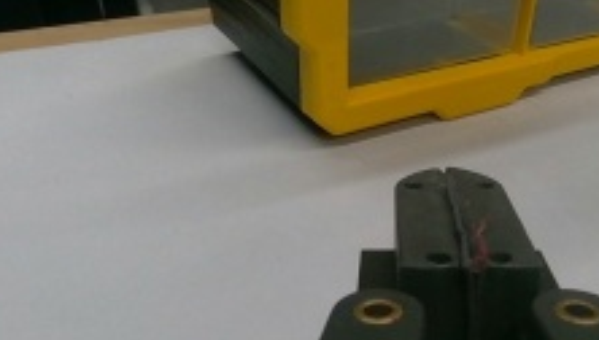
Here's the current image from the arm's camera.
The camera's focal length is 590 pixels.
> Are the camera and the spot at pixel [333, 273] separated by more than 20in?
no
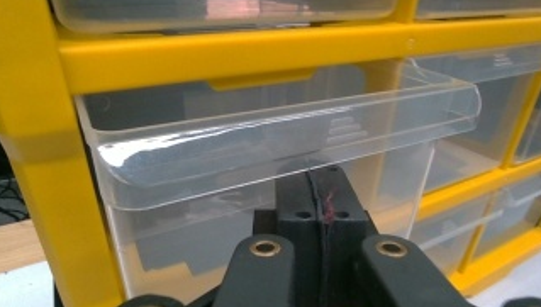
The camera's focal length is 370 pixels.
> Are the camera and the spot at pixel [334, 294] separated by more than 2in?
yes
